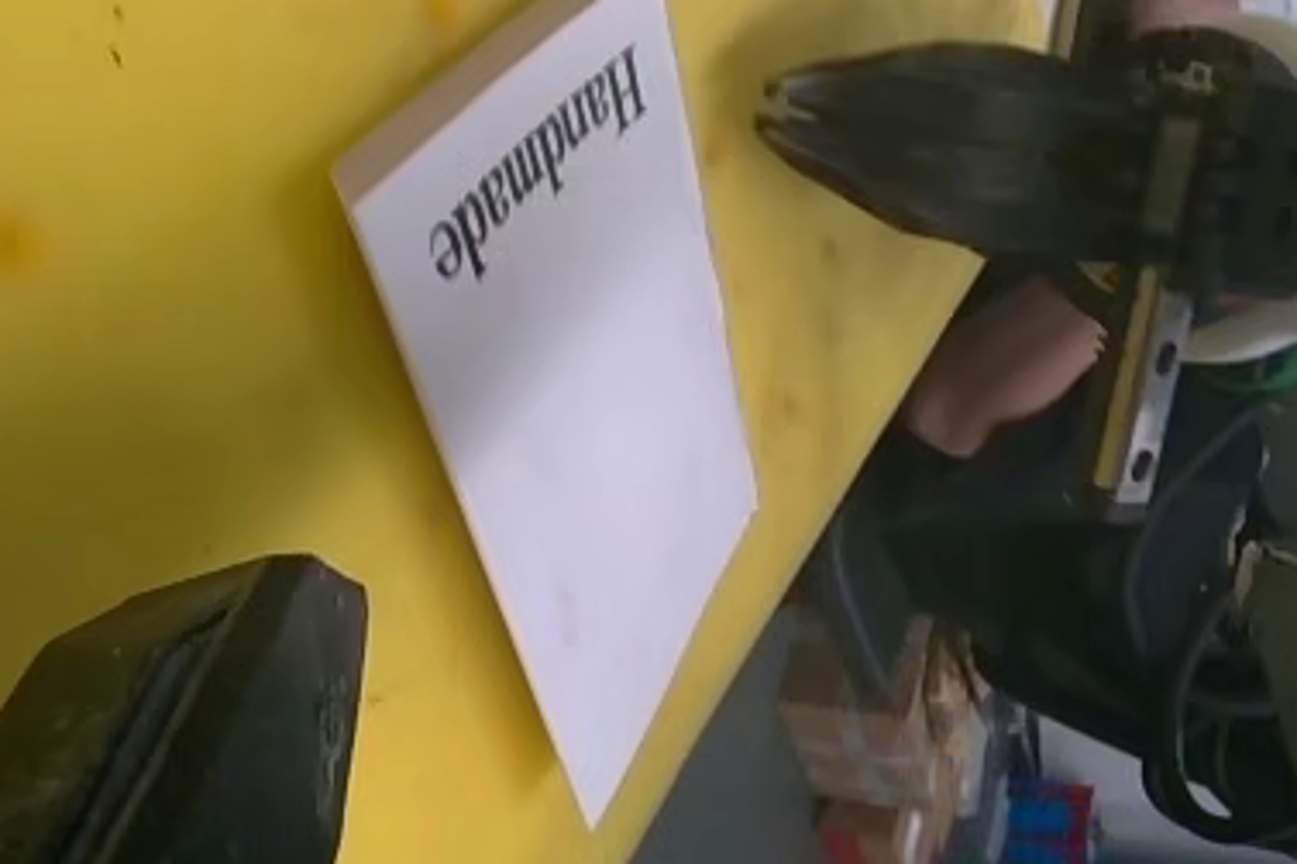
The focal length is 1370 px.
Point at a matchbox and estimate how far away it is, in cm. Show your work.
Location: (555, 366)
Opposite edges: (490, 39), (629, 766)
Apparent span = sqrt((629 - 490)**2 + (766 - 39)**2) = 740 px
Physical span ~ 9.2 cm
Distance from the camera = focal length * physical span / apparent span = 1370 * 9.2 / 740 = 17.0 cm
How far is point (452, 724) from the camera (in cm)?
15.3
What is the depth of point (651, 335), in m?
0.184
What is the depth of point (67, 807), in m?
0.064
